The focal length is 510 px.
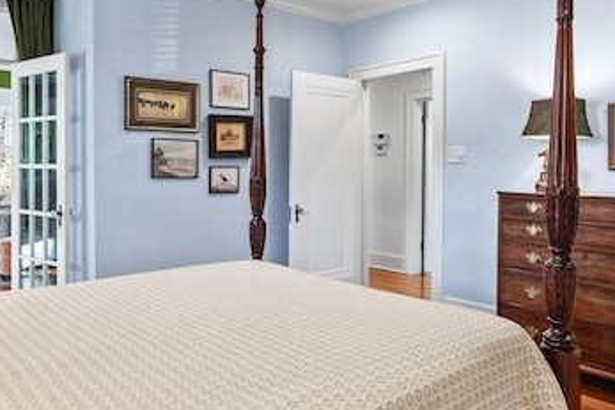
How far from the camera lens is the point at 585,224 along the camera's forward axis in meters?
2.82

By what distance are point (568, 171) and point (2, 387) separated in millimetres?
1593

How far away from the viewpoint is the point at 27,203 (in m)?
3.90

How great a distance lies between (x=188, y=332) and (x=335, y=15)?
13.1ft

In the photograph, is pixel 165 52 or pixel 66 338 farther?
pixel 165 52

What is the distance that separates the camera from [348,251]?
4720 millimetres

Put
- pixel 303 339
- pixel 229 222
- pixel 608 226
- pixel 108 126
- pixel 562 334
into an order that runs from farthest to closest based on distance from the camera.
pixel 229 222 → pixel 108 126 → pixel 608 226 → pixel 562 334 → pixel 303 339

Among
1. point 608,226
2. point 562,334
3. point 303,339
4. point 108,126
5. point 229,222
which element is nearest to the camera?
point 303,339

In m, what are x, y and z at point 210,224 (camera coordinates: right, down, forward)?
(-0.76, 0.14, 4.05)

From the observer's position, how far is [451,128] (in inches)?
158

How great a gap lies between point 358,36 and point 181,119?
1926 mm

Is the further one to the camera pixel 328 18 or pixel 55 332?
pixel 328 18

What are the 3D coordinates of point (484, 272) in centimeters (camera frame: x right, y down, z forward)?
(131, 48, 385)

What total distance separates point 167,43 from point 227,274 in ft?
7.43

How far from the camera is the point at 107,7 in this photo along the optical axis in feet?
11.2

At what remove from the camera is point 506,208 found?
3.20m

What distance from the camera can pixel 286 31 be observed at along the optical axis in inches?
174

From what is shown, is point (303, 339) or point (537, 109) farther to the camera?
point (537, 109)

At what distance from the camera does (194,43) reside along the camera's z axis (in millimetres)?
3873

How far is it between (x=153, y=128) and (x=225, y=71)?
779mm

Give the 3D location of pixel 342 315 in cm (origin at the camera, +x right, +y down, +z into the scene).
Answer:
(11, 33, 159)

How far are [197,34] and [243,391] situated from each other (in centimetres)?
337

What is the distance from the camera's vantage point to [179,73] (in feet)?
12.5
